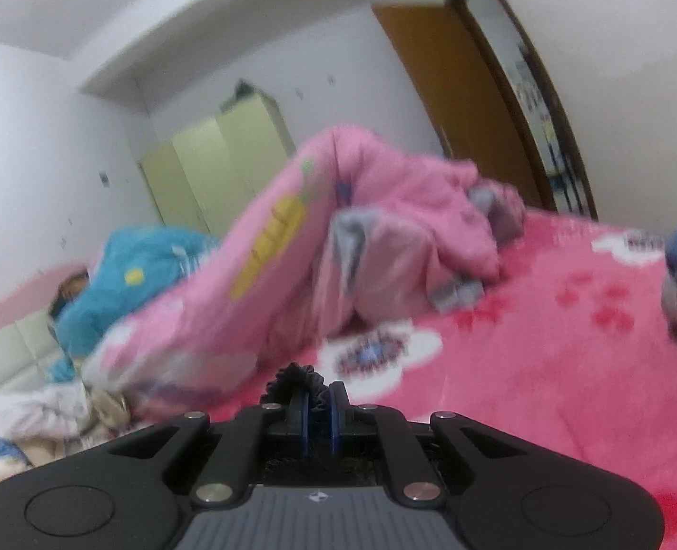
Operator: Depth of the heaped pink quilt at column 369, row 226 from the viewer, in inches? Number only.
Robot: 23
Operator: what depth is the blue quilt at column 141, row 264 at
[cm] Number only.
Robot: 88
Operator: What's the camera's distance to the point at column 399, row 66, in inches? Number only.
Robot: 91
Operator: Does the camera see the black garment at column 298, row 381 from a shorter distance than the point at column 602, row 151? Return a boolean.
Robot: true
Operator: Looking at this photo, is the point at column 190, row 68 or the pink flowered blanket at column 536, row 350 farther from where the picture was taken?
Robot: point at column 190, row 68
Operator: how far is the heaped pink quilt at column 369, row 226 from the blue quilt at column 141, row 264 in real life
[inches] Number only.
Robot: 26
